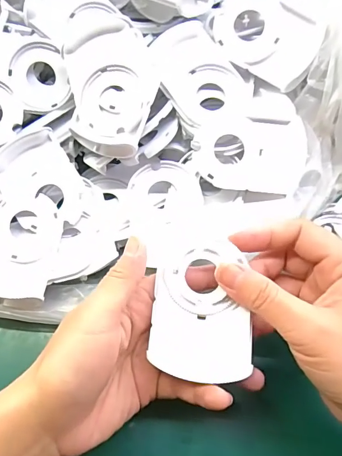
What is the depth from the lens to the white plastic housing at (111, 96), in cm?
30.4
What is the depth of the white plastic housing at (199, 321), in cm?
23.5
